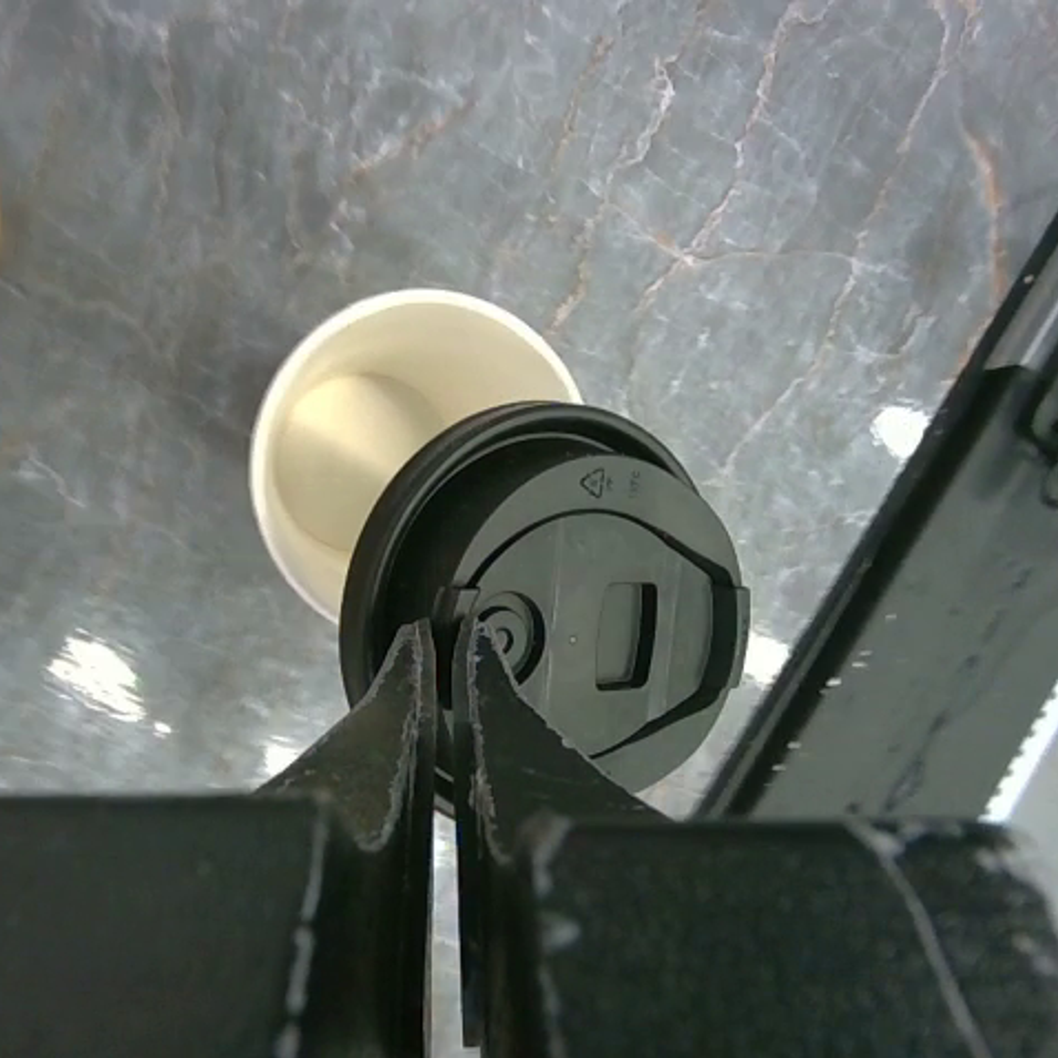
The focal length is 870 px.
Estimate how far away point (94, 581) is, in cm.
28.1
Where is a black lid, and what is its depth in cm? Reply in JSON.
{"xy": [547, 609], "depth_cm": 15.9}
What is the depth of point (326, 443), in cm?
29.8
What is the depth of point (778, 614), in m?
0.363
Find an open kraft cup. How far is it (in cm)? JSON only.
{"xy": [401, 423], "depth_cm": 30.5}
